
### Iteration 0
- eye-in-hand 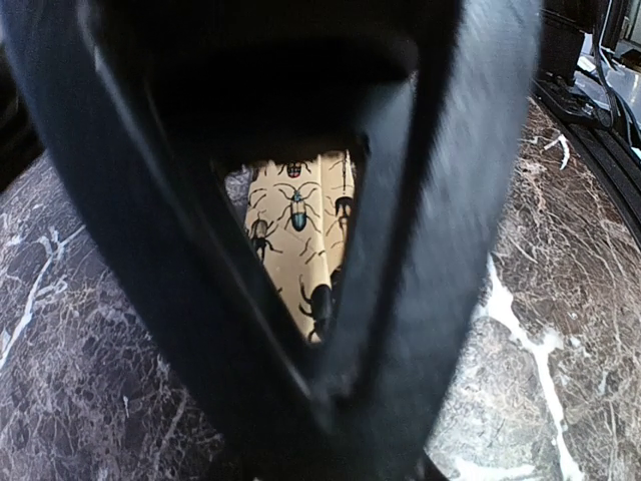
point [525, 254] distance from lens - 140 mm.
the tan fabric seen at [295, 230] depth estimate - 139 mm.

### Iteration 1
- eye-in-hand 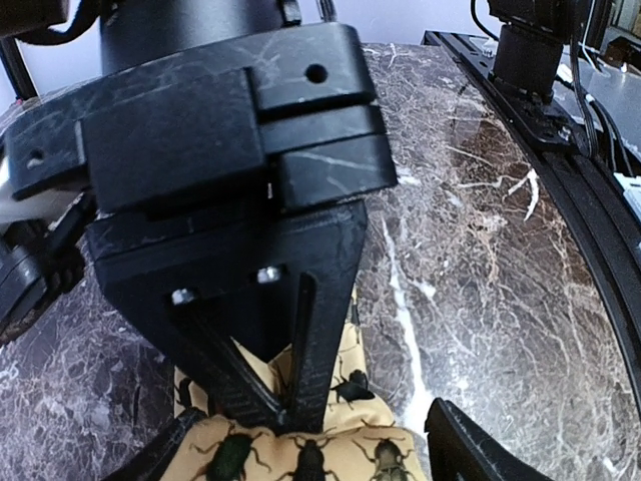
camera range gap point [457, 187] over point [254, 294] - 83 mm.
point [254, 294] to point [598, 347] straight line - 161 mm.
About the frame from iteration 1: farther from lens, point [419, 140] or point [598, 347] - Point [419, 140].
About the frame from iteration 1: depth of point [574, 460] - 91 mm.
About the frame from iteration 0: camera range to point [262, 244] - 139 mm.
